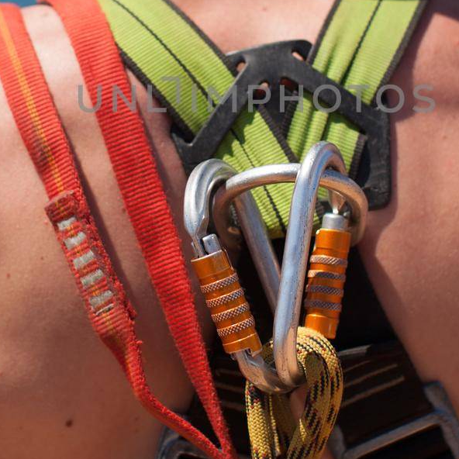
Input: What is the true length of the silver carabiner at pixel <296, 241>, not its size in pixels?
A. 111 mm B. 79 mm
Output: A
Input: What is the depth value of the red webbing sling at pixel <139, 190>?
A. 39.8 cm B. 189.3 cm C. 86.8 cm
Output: C
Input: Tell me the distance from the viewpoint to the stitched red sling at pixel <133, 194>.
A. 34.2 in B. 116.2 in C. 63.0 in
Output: A
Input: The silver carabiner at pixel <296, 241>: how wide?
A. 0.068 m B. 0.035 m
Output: A
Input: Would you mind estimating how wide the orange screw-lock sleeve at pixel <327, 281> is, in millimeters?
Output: 17 mm
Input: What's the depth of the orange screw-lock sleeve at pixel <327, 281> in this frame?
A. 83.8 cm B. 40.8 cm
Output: A
